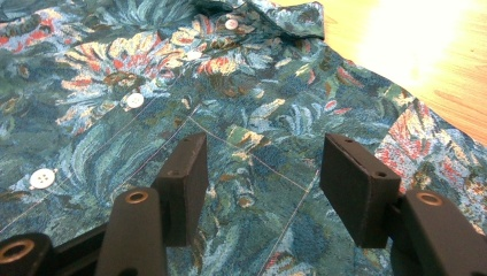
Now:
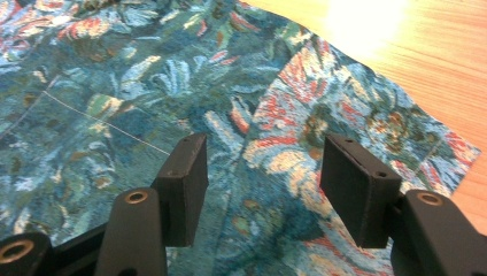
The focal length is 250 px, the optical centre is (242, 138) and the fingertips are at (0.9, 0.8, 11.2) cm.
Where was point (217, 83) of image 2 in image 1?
[337, 131]
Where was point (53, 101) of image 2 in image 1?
[196, 126]
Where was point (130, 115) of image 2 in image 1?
[268, 149]
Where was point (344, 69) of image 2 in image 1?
[443, 132]
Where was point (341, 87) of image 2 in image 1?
[444, 150]
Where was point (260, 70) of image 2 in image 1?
[375, 126]
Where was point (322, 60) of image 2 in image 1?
[422, 122]
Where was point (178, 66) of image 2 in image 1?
[302, 111]
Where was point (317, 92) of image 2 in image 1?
[423, 151]
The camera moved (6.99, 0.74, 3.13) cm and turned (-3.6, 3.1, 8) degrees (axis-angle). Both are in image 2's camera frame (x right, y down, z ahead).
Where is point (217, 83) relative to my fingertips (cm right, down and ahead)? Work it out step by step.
In image 1: (337, 131)
Lens distortion: small
With the camera's turn undone = (337, 131) rotated by (3.6, -3.1, -8) degrees = (319, 103)
Disparity in x = 319 − 217 = 102 px
Pixels from centre = 319 − 242 = 77 px
Depth = (focal length × move right − pixels from centre × move ahead) / disparity = (250 × 6.99 − 77 × 3.13) / 102 = (1747.5 − 241.01) / 102 = 1506.49 / 102 = 14.8 cm
Right of the camera = (x − centre x) × depth / focal length = (217 − 242) × 14.8 / 250 = -1.5 cm
Down from the camera = (y − centre y) × depth / focal length = (83 − 138) × 14.8 / 250 = -3.3 cm
Offset = (right, down, depth) − fingertips = (-1.5, -3.3, 14.8) − (0.9, 0.8, 11.2) = (-2.4, -4.1, 3.6) cm
Between the fingers? no
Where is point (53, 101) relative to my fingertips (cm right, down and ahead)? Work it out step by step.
In image 1: (196, 126)
Lens distortion: small
With the camera's turn undone = (196, 126) rotated by (3.6, -3.1, -8) degrees = (179, 118)
Disparity in x = 179 − 53 = 126 px
Pixels from centre = 179 − 242 = -63 px
Depth = (focal length × move right − pixels from centre × move ahead) / disparity = (250 × 6.99 − (-63) × 3.13) / 126 = (1747.5 − (-197.19)) / 126 = 1944.69 / 126 = 15.4 cm
Right of the camera ≈ -11.8 cm
Down from the camera ≈ -2.3 cm
Offset = (right, down, depth) − fingertips = (-11.8, -2.3, 15.4) − (0.9, 0.8, 11.2) = (-12.7, -3.1, 4.2) cm
Between the fingers? no
